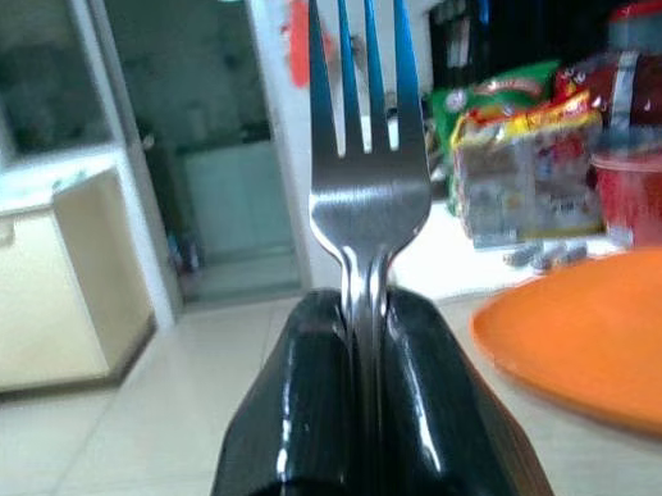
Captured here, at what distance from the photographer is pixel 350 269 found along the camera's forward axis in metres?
0.102

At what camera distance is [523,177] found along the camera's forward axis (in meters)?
0.518

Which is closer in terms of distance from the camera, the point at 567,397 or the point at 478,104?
the point at 567,397

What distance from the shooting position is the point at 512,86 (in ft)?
2.041

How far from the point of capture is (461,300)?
17.54 inches

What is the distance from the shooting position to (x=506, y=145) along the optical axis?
513mm

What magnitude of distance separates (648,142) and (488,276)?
20.5 centimetres

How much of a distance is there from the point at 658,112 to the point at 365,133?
50.0cm

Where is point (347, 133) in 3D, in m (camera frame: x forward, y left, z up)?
(0.128, -0.004, 0.028)

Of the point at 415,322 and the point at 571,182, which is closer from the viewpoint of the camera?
the point at 415,322

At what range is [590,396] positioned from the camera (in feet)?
0.906

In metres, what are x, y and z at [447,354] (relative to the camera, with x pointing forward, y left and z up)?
(0.070, -0.016, -0.014)

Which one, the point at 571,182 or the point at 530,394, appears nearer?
the point at 530,394

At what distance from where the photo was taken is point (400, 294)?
0.293 ft

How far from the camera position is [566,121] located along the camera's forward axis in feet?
1.680

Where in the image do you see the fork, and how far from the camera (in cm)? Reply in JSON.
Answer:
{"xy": [368, 164], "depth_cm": 12.2}

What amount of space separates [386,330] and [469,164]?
47.0cm

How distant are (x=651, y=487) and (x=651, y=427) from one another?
34mm
